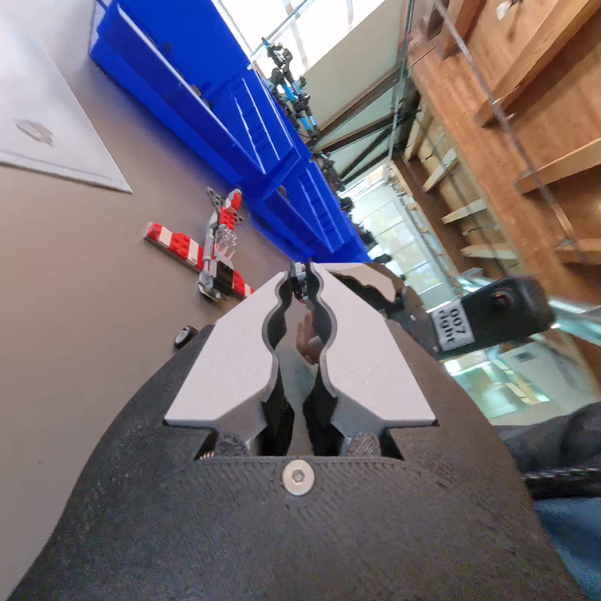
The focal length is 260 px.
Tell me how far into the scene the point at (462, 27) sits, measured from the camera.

3.558 metres

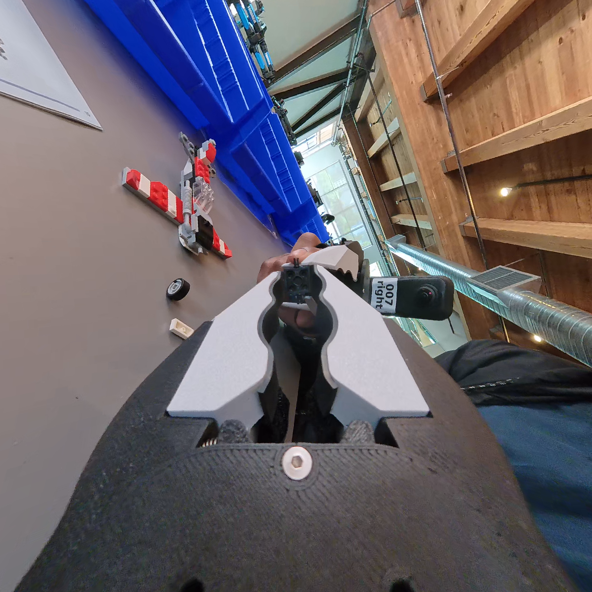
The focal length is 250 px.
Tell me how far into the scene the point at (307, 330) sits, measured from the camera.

0.240 metres

